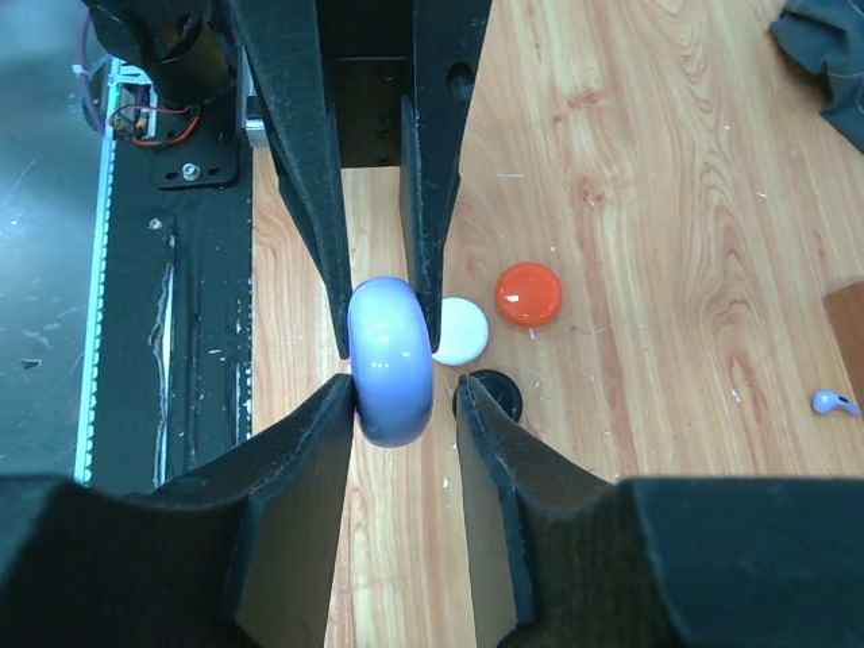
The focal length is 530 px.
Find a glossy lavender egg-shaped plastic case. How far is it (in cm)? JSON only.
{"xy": [388, 336], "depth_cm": 14.3}
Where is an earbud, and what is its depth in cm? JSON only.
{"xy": [826, 398], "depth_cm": 36.2}
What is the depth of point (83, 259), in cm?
41.6
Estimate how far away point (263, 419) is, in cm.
38.3
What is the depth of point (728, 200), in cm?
41.4
